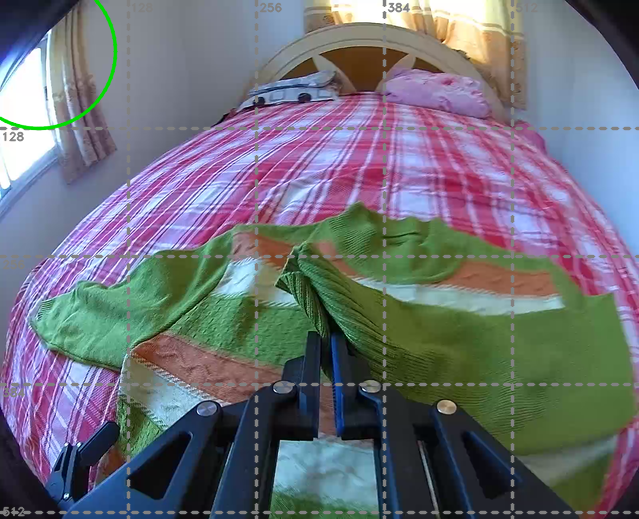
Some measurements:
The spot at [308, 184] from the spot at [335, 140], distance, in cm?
24.1
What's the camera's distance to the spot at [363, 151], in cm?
42.9
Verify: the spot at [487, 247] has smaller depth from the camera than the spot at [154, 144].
yes
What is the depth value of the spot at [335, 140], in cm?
50.1
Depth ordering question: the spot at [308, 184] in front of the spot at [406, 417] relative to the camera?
no
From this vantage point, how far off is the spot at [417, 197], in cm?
29.8
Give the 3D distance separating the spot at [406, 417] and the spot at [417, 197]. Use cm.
29.7
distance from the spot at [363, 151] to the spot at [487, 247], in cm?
31.8
